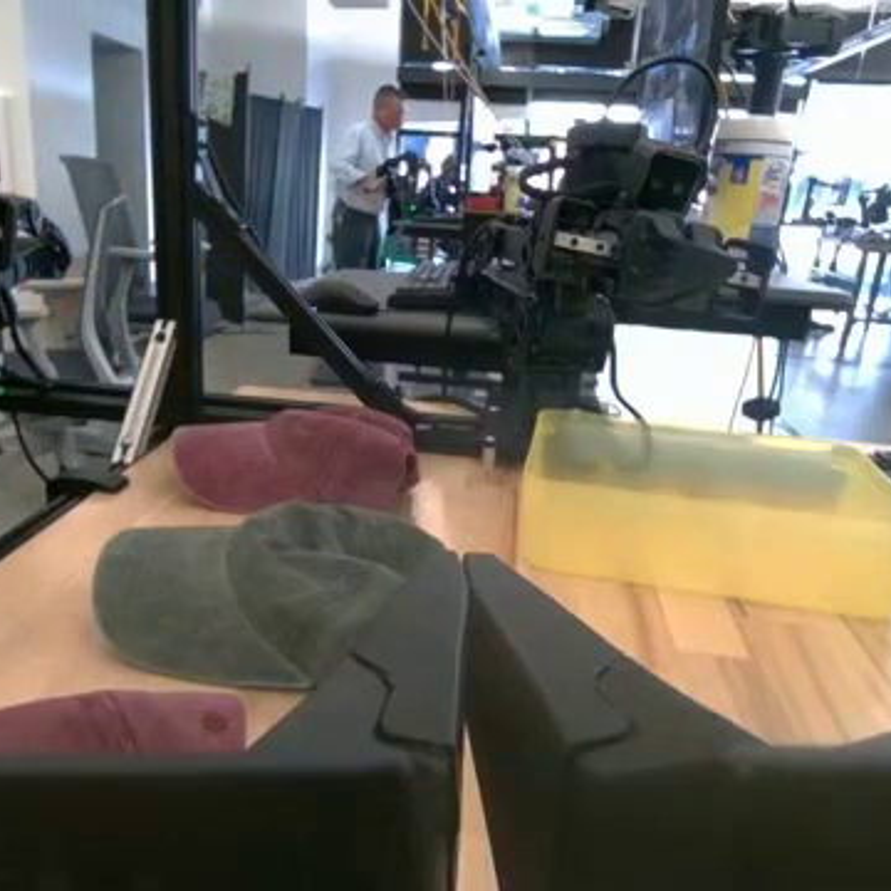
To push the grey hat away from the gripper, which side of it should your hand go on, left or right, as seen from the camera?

Right.

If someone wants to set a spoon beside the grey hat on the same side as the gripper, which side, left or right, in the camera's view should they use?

Right.

